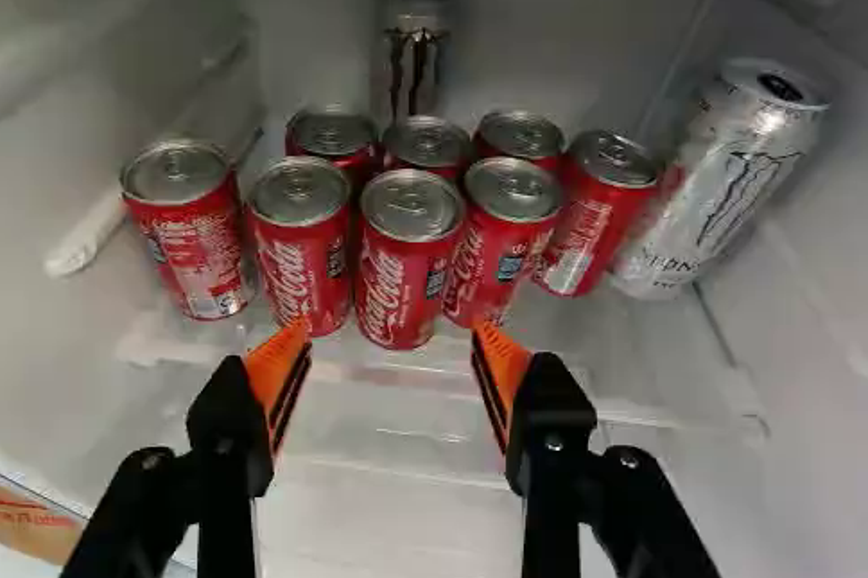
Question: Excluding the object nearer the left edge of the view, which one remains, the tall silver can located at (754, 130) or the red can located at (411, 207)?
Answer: The tall silver can

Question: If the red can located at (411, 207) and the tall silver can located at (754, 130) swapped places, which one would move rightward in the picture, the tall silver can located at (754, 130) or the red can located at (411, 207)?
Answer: The red can

